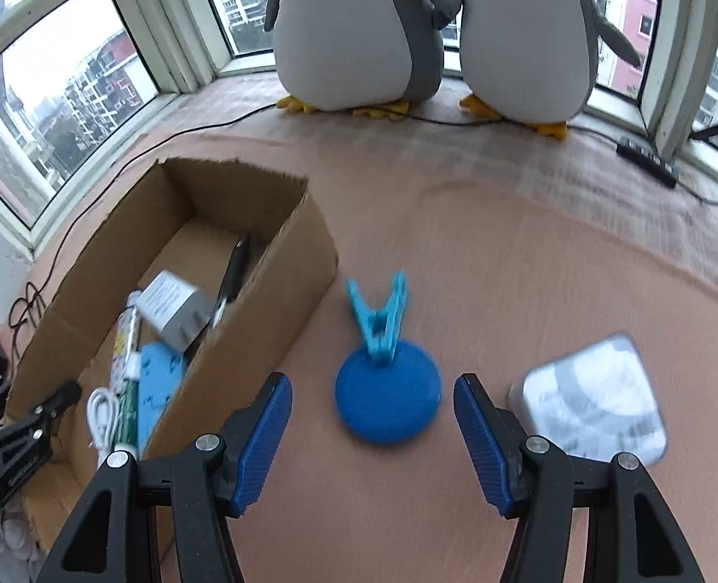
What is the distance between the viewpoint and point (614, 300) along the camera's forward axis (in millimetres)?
152

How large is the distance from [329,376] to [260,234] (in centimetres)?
10.6

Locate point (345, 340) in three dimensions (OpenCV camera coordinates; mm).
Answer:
(-7, 26, 175)

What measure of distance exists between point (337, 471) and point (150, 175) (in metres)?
0.241

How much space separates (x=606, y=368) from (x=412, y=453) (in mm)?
99

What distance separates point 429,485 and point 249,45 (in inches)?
25.55

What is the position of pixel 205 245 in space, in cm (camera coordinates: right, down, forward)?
(-11.7, -3.5, 22.8)

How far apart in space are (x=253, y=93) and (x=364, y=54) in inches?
9.23

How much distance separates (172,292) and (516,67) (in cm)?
29.5

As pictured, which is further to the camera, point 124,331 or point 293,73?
point 293,73

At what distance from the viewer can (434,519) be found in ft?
0.395

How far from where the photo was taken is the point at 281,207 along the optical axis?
0.174 meters

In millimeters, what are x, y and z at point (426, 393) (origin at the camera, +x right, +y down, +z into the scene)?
(30, 45, 138)

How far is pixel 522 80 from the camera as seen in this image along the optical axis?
0.654 ft

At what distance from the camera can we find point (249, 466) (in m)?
0.070

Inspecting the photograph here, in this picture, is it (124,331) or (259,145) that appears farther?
(259,145)

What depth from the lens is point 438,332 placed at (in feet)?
0.547

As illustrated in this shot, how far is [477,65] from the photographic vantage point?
216 mm

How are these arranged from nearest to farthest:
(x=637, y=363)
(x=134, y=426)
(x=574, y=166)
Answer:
(x=637, y=363)
(x=134, y=426)
(x=574, y=166)

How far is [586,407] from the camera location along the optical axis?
0.359 feet

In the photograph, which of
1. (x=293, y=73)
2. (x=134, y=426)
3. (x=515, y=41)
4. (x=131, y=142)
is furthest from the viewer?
(x=131, y=142)

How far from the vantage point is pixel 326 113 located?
1.013ft

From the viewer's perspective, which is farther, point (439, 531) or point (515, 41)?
point (515, 41)
